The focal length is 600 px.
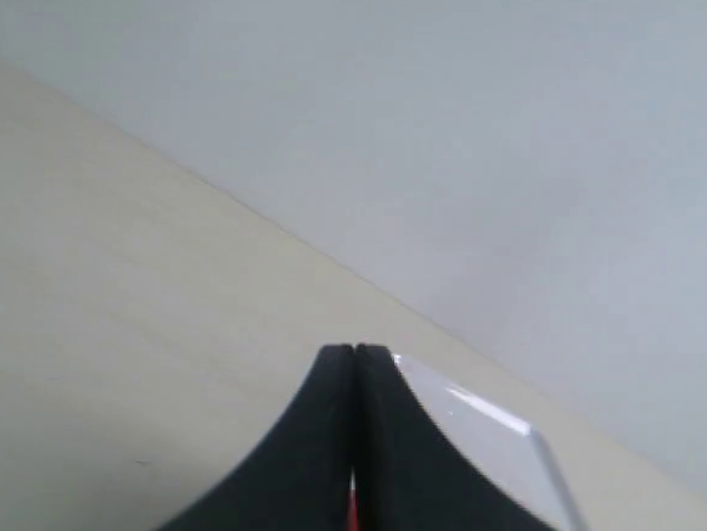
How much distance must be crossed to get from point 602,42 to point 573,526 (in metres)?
0.493

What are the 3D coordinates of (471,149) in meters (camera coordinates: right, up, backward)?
(0.133, 0.131, -0.668)

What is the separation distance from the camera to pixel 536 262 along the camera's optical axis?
74.8 cm

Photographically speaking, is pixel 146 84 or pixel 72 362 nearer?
pixel 72 362

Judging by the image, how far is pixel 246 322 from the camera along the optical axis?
0.526 m

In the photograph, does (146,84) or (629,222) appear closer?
(146,84)

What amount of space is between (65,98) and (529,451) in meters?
0.632

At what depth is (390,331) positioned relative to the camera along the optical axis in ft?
2.275

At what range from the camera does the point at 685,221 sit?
724mm

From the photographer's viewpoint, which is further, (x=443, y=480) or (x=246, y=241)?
(x=246, y=241)

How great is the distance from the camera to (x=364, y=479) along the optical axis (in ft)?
0.303

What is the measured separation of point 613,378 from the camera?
0.847 metres

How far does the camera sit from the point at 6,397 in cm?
33.1

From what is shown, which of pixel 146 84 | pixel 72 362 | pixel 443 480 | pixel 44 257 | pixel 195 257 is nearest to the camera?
pixel 443 480

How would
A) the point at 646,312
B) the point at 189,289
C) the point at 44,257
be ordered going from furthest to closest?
1. the point at 646,312
2. the point at 189,289
3. the point at 44,257

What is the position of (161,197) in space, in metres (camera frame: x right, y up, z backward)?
(-0.192, 0.068, -0.597)

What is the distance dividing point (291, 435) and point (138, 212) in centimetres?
50.8

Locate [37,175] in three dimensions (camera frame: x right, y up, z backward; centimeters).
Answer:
(-26.2, 7.4, -49.6)

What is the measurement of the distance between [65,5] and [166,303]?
1.078 ft

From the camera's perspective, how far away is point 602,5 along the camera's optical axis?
0.593 m

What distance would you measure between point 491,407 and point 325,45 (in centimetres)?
44.4

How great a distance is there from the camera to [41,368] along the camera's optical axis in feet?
1.180

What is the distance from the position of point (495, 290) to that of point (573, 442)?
0.735ft
